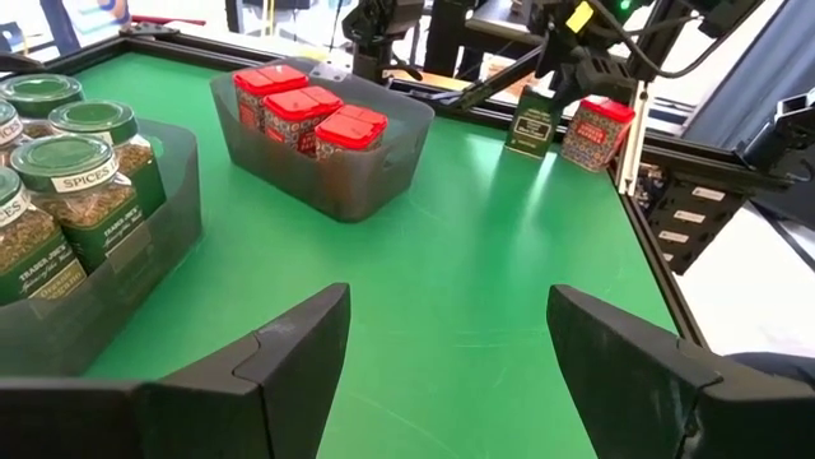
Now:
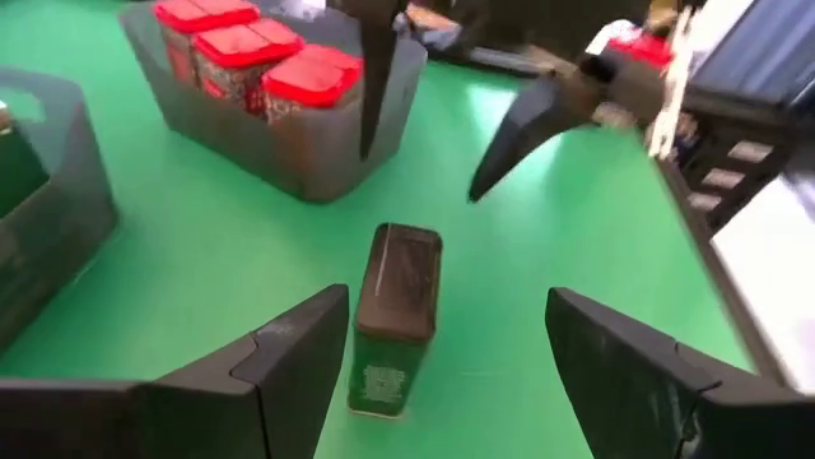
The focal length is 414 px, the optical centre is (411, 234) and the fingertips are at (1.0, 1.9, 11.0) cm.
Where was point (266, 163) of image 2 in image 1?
[311, 191]
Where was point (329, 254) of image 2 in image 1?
[355, 263]
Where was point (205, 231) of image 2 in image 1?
[264, 241]
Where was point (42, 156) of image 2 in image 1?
[163, 182]
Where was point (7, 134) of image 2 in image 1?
[150, 164]
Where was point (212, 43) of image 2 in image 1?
[278, 103]
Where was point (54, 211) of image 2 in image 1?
[163, 224]
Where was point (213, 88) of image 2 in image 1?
[275, 135]
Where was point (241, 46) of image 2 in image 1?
[299, 105]
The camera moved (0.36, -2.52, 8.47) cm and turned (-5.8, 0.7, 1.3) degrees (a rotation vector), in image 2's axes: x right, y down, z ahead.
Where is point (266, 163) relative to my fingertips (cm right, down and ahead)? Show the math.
In image 1: (311, 191)
Lens distortion: small
Corrected for the turn = (311, 191) rotated by (5.8, -0.7, -1.3) degrees = (303, 150)
Disparity in x = 303 − 266 = 37 px
Pixels from centre = 303 − 411 = -108 px
Depth = (focal length × move right − pixels from centre × move ahead) ÷ disparity = (414 × 0.36 − (-108) × 8.47) ÷ 37 = (149.04 − (-914.76)) ÷ 37 = 1063.8 ÷ 37 = 28.8 cm
Right of the camera = (x − centre x) × depth ÷ focal length = (266 − 411) × 28.8 ÷ 414 = -10.1 cm
Down from the camera = (y − centre y) × depth ÷ focal length = (163 − 234) × 28.8 ÷ 414 = -4.9 cm
Offset = (right, down, depth) − fingertips = (-10.1, -4.9, 28.8) − (1.0, 1.9, 11.0) = (-11.1, -6.8, 17.8) cm
Between the fingers? no
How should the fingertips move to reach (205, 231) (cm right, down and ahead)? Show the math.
In image 1: (264, 241)
Lens distortion: small
Corrected for the turn = (264, 241) rotated by (5.8, -0.7, -1.3) degrees = (258, 202)
Disparity in x = 258 − 205 = 53 px
Pixels from centre = 258 − 411 = -153 px
Depth = (focal length × move right − pixels from centre × move ahead) ÷ disparity = (414 × 0.36 − (-153) × 8.47) ÷ 53 = (149.04 − (-1295.91)) ÷ 53 = 1444.95 ÷ 53 = 27.3 cm
Right of the camera = (x − centre x) × depth ÷ focal length = (205 − 411) × 27.3 ÷ 414 = -13.6 cm
Down from the camera = (y − centre y) × depth ÷ focal length = (231 − 234) × 27.3 ÷ 414 = -0.2 cm
Offset = (right, down, depth) − fingertips = (-13.6, -0.2, 27.3) − (1.0, 1.9, 11.0) = (-14.6, -2.1, 16.3) cm
Between the fingers? no
